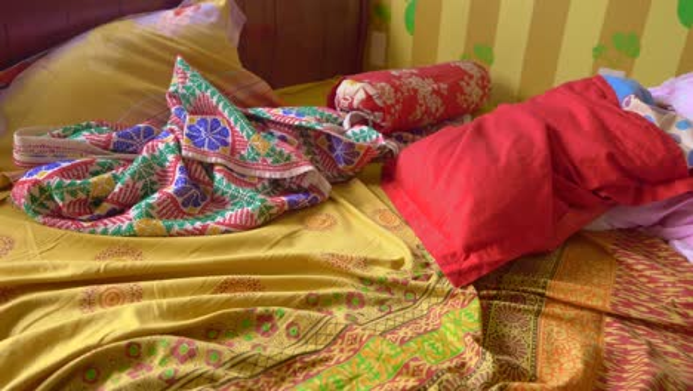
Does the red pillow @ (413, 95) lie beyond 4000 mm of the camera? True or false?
False.

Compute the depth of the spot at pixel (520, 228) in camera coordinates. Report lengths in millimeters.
2094

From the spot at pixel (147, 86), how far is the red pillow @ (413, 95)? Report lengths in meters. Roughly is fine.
0.73

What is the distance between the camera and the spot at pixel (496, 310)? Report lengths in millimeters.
2013

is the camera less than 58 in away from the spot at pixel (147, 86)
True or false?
False.

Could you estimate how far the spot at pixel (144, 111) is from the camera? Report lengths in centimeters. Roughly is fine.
241

